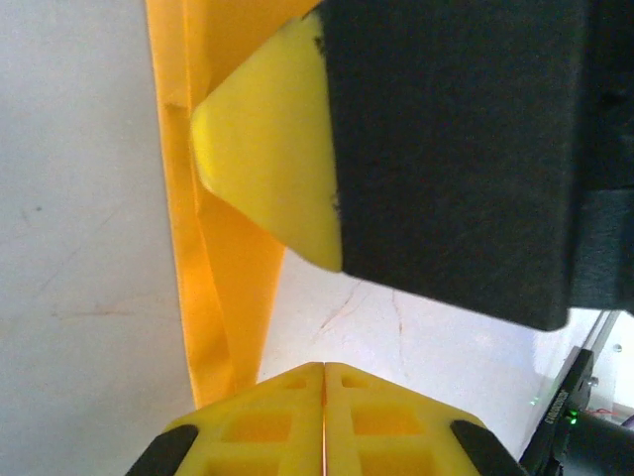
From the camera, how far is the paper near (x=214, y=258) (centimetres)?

Approx. 9 cm.

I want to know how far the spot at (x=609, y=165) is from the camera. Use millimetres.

Approx. 44 mm.

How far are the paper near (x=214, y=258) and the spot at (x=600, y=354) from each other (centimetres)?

Approx. 54 cm.

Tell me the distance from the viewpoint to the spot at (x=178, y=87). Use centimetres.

Approx. 8 cm.

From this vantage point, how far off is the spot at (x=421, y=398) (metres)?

Approx. 0.07 m.

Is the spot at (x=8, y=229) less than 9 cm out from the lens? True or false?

True.

